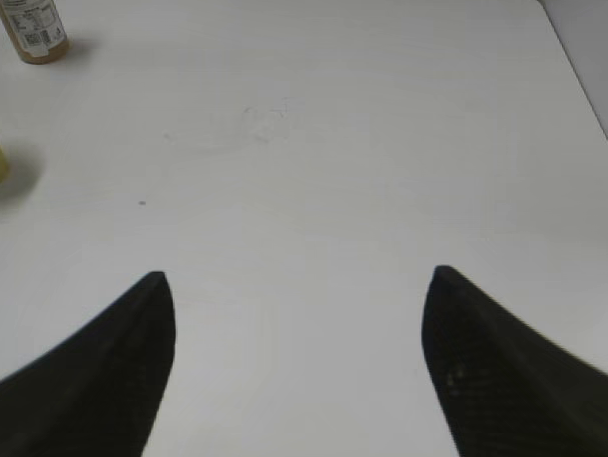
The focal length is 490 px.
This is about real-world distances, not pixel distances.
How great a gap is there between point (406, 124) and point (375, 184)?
0.08 m

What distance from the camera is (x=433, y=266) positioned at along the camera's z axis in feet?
1.22

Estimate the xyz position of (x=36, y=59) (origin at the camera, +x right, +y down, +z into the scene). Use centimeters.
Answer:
(-26.8, -17.0, 49.1)

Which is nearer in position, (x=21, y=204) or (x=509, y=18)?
(x=21, y=204)

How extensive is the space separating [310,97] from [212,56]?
12.1 cm

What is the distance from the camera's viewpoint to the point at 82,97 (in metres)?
0.47

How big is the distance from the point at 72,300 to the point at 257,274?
129mm

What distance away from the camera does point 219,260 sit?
370 mm

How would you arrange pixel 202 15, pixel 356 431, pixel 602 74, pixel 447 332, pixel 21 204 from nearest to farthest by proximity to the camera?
1. pixel 447 332
2. pixel 356 431
3. pixel 21 204
4. pixel 602 74
5. pixel 202 15

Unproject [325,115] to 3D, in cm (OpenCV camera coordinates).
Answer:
(2.1, -10.9, 46.7)

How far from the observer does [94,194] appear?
403 millimetres

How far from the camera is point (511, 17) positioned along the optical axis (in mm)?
577

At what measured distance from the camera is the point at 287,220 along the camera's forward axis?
1.290 ft

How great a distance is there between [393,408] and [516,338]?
0.802 ft

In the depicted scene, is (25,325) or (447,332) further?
(25,325)

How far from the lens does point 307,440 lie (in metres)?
0.30

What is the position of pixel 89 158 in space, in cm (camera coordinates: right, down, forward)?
(-18.6, -6.1, 42.6)

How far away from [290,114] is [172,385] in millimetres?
265

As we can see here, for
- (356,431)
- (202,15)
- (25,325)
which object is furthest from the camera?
(202,15)

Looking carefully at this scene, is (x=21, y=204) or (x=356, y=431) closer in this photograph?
(x=356, y=431)

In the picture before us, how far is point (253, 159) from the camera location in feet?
1.41

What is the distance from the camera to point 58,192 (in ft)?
1.32

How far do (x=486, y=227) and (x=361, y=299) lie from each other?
0.12 meters
